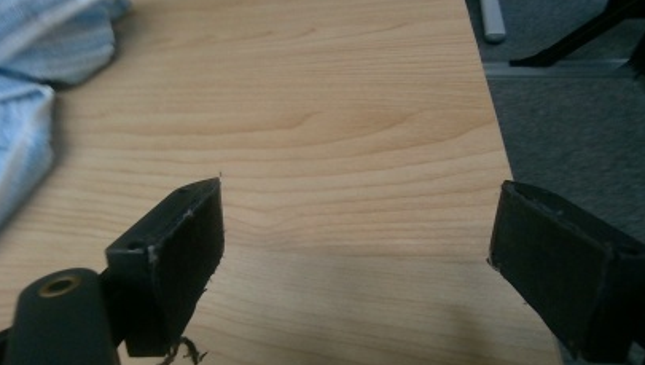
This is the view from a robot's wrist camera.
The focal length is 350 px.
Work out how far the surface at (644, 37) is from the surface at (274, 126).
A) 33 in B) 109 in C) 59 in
C
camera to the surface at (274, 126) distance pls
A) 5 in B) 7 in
B
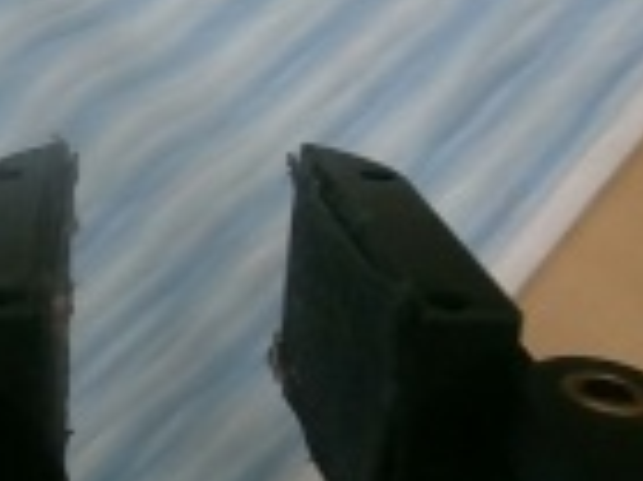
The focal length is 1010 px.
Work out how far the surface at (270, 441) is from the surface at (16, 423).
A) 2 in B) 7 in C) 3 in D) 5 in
D
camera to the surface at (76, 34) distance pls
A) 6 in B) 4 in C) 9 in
C
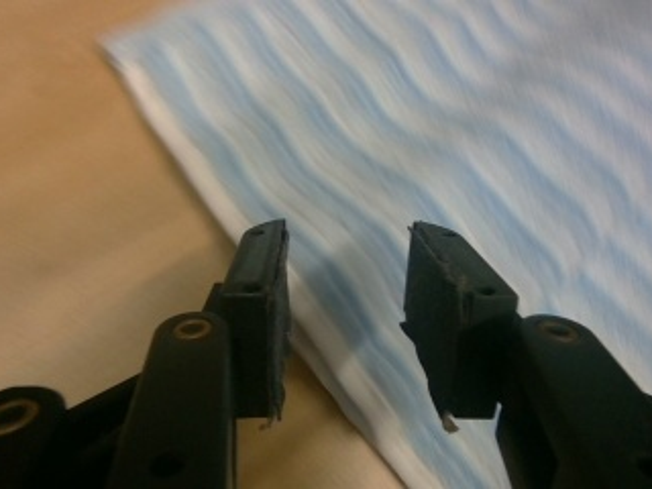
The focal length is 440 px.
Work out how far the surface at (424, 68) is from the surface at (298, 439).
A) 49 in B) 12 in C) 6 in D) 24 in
C
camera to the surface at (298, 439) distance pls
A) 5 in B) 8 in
A
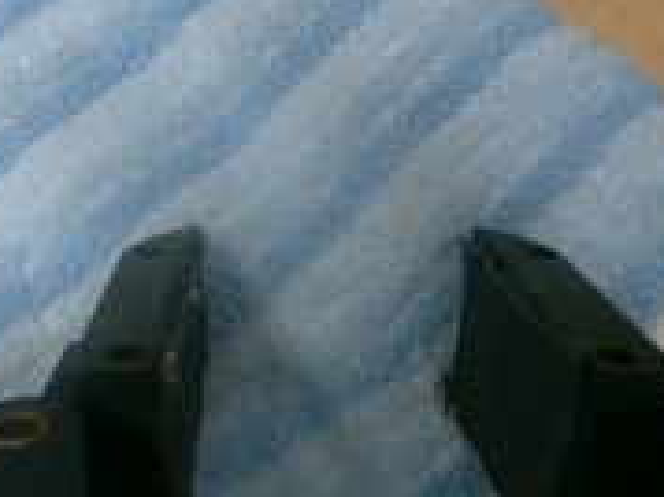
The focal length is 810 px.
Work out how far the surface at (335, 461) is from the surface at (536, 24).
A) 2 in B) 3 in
B
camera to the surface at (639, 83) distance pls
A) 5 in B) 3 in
A
